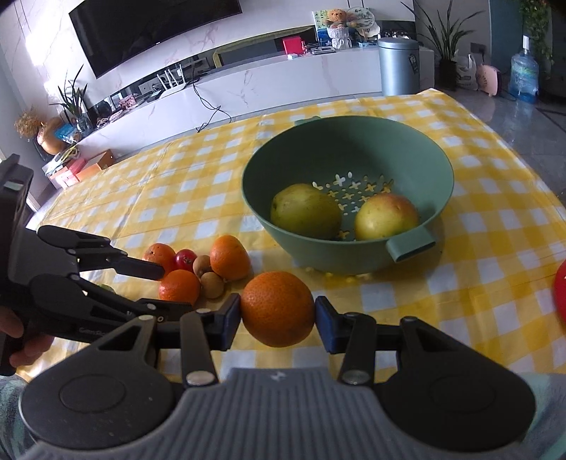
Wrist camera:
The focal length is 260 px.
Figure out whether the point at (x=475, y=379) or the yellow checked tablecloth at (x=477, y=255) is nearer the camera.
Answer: The point at (x=475, y=379)
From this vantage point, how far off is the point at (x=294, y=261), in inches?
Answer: 10.8 in
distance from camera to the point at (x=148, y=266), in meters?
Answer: 0.248 m
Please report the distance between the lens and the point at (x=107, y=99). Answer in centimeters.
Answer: 171.8 cm
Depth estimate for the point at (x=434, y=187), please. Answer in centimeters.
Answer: 22.7 cm
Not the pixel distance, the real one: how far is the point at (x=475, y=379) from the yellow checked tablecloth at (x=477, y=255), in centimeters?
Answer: 22.6 cm
